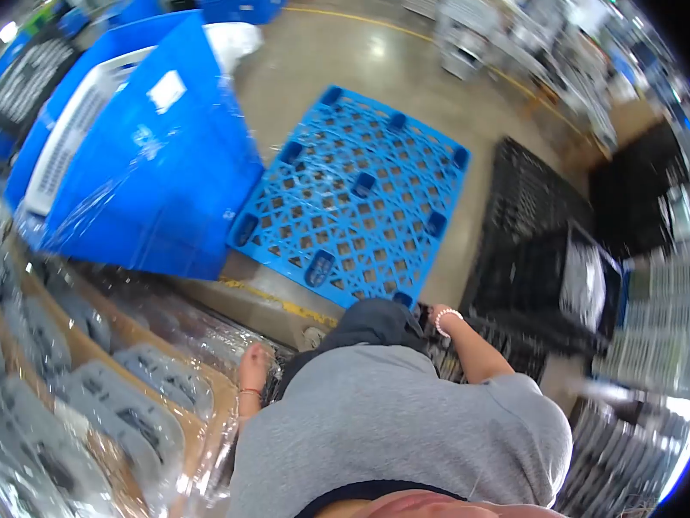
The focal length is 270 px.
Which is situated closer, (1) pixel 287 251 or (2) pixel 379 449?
(2) pixel 379 449

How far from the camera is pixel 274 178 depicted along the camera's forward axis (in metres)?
1.304

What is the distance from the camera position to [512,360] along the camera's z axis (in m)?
1.293

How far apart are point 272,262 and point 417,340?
91.7 centimetres

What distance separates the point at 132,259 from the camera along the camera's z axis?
601 mm

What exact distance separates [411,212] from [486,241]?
0.468 meters

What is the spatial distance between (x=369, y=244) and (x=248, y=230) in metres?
0.657

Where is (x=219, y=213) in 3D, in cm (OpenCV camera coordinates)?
(-56.6, -21.2, 110.2)

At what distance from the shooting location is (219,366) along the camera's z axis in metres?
0.746

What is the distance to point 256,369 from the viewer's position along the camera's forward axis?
0.514 m

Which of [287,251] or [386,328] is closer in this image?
[386,328]

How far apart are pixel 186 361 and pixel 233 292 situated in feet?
2.442

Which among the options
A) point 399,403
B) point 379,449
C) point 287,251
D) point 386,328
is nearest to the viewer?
point 379,449

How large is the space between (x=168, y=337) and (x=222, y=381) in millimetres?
255

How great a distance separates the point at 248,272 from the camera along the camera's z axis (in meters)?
1.357

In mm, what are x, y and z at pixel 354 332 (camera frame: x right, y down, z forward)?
(21, 158, 561)

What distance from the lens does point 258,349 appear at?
1.787 feet

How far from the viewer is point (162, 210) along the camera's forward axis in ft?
2.196

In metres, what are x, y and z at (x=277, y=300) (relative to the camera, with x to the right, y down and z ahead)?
(-0.350, 0.213, 1.346)

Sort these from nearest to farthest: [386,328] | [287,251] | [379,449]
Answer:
1. [379,449]
2. [386,328]
3. [287,251]

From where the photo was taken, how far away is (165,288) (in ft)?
3.907

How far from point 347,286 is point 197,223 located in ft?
2.449
